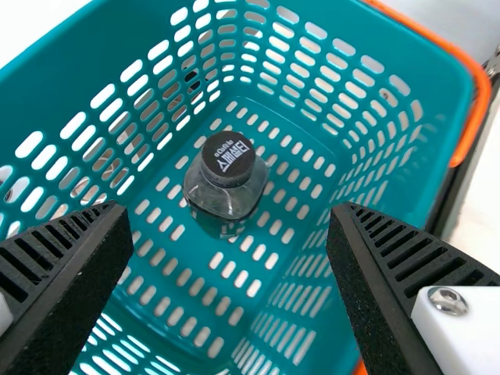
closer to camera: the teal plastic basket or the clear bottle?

the clear bottle

